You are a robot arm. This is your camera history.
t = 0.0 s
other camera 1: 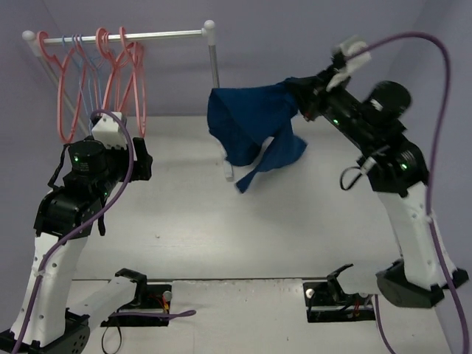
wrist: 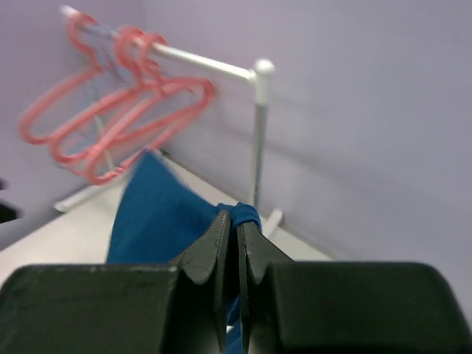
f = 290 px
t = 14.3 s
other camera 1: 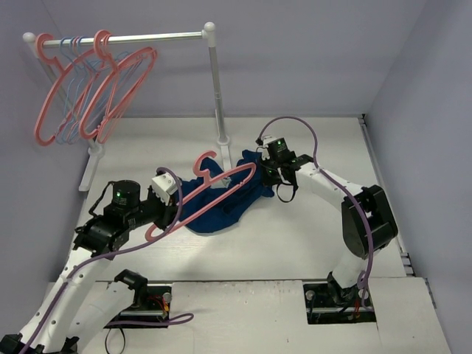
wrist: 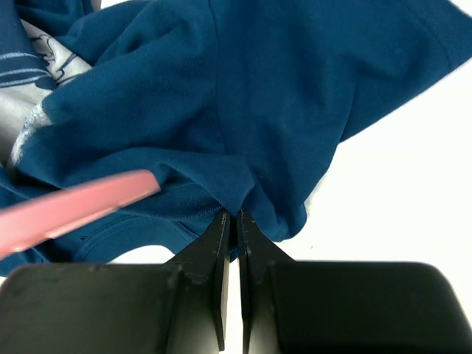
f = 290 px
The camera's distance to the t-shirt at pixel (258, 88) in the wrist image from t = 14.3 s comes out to 19.3 centimetres.
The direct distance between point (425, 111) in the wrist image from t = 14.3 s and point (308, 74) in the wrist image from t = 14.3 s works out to 8.2 centimetres.
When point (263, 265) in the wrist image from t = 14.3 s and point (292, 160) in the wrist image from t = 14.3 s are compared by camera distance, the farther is point (292, 160) in the wrist image from t = 14.3 s.
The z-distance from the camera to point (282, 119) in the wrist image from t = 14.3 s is 19.7 centimetres.
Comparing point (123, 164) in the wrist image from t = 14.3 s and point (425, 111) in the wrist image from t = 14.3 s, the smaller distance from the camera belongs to point (123, 164) in the wrist image from t = 14.3 s.
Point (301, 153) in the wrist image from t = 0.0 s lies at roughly 70.6 centimetres from the camera.
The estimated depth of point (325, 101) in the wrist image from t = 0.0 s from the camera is 60.2 centimetres.
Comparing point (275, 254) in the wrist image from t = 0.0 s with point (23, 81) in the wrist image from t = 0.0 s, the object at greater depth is point (23, 81) in the wrist image from t = 0.0 s.
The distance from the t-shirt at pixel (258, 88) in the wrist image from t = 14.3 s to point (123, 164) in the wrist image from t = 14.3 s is 9.9 centimetres.
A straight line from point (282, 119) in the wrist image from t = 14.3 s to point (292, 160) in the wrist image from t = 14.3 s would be 2.9 centimetres long.
